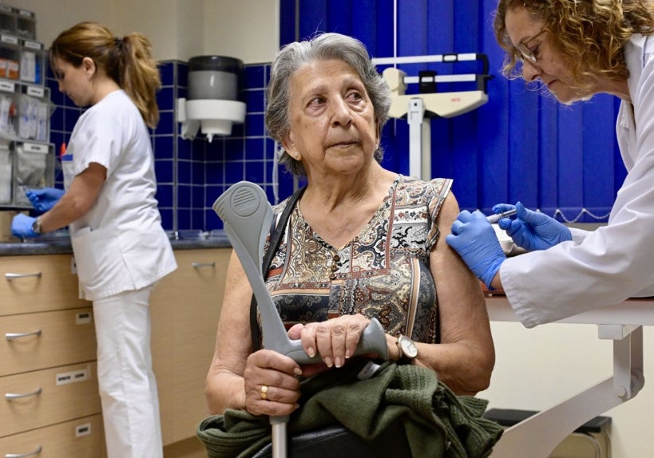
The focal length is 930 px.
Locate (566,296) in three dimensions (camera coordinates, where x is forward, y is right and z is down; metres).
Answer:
(1.49, 0.39, 0.11)

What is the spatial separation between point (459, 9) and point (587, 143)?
2.50ft

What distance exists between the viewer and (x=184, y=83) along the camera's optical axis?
4205mm

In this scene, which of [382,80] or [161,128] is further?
[161,128]

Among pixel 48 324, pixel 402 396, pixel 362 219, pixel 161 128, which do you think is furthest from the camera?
pixel 161 128

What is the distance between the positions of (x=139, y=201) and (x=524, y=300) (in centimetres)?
174

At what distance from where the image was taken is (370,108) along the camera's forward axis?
5.58 ft

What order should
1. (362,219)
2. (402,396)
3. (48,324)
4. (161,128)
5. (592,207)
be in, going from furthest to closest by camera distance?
1. (161,128)
2. (592,207)
3. (48,324)
4. (362,219)
5. (402,396)

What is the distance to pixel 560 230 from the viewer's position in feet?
6.27

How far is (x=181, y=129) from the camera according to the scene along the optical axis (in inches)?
165

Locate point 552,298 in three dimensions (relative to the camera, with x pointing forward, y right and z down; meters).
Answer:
(1.50, 0.37, 0.11)

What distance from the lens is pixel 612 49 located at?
1.55m

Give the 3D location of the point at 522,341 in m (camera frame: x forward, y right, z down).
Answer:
(3.45, 0.73, 0.42)

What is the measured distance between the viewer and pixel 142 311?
2.97 meters

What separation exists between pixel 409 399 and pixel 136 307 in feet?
6.06

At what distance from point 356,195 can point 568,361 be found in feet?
6.48

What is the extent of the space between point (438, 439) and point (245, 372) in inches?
11.3

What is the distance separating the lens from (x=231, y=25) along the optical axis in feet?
14.0

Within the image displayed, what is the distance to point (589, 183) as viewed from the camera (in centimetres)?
352

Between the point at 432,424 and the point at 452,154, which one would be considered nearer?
the point at 432,424

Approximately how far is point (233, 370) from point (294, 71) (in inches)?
21.8

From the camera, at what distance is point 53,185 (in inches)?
148
